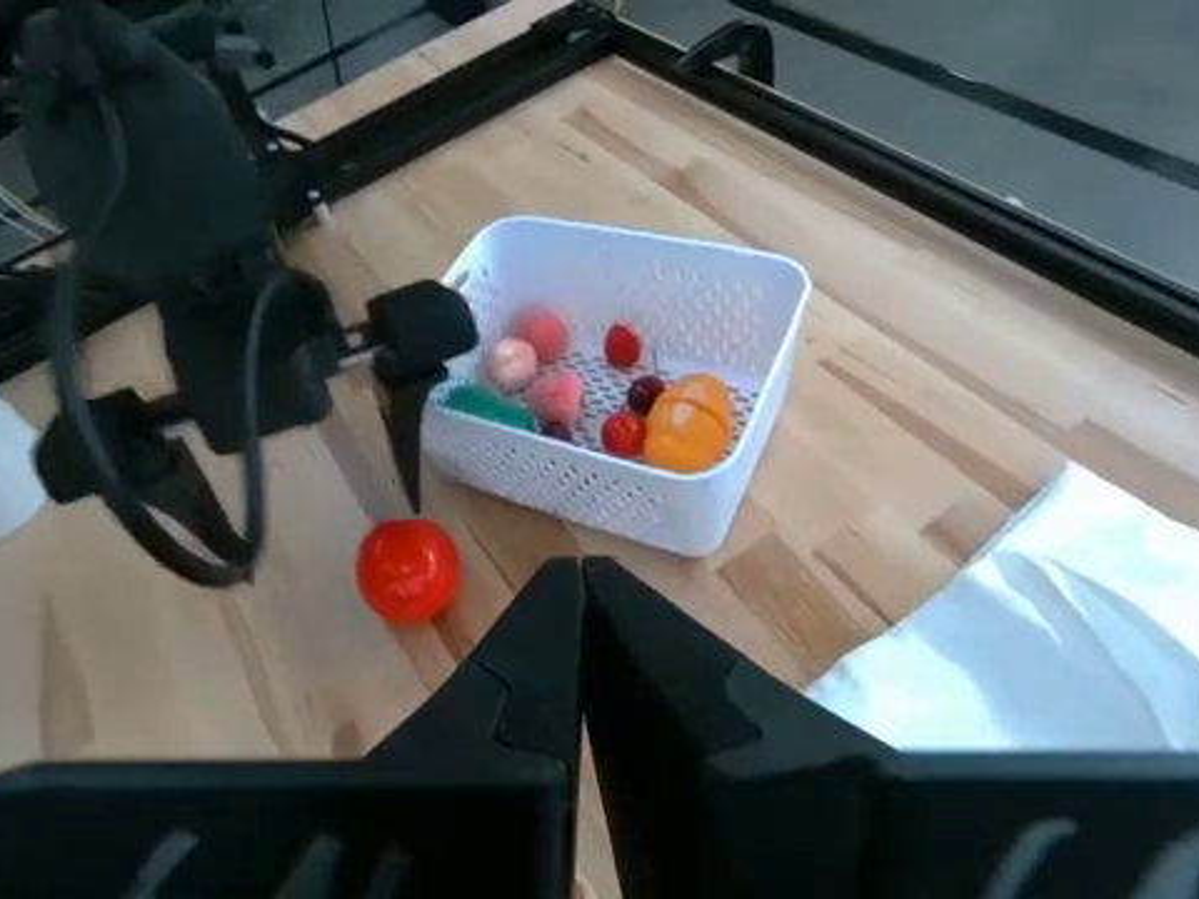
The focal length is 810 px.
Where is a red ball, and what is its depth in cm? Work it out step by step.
Location: (408, 560)
Edges: (355, 571), (460, 571)
Apparent span = 460 - 355 = 105 px
Real span ≈ 5.3 cm
Depth = focal length · real span / apparent span = 810 · 5.3 / 105 = 40.9 cm
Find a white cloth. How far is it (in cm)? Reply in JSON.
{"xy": [1102, 640], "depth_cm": 31.6}
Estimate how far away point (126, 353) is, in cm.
63.1
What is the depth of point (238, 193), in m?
0.26
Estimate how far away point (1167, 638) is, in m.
0.30
